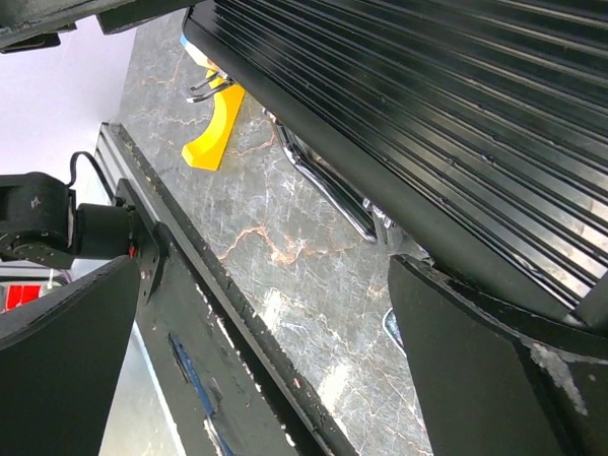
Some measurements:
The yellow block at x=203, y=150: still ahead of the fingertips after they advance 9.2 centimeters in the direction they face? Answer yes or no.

yes

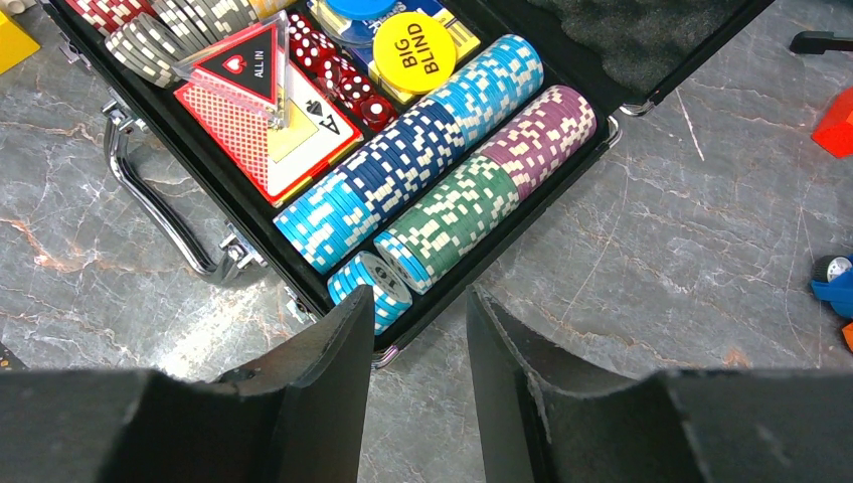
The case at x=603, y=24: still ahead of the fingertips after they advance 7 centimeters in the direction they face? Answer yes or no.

yes

